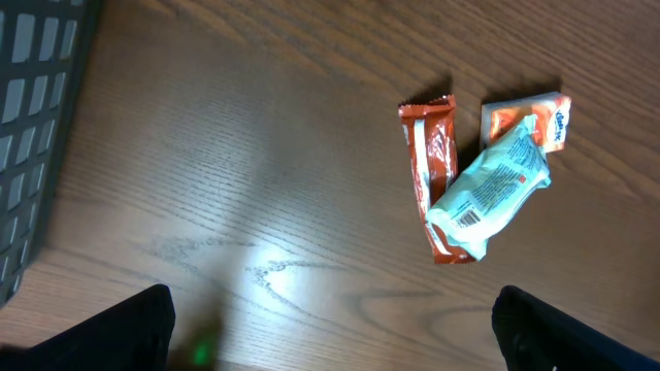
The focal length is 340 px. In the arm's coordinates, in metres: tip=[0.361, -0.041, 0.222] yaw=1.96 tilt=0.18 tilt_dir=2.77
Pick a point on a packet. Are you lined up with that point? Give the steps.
Packet: pixel (475, 209)
Spot straight below the gripper: (300, 143)
Gap right in the picture ≈ 0.149 m
Gap up in the picture ≈ -0.049 m
Picture right, in the arm's axes = (cos(yaw), sin(yaw)) = (cos(1.96), sin(1.96)) = (-0.379, 0.925)
Picture up, in the arm's axes = (-sin(yaw), cos(yaw)) = (-0.925, -0.379)
Move = gap right × picture right + gap up × picture up = 0.149 × (-0.379, 0.925) + (-0.049) × (-0.925, -0.379) = (-0.011, 0.156) m
Goal = tip + move = (0.361, -0.041) + (-0.011, 0.156) = (0.350, 0.115) m
Distance to move = √((-0.011)² + 0.156²) = 0.156 m
Lined up (within 0.02 m)? 0.156 ≥ 0.02, so no
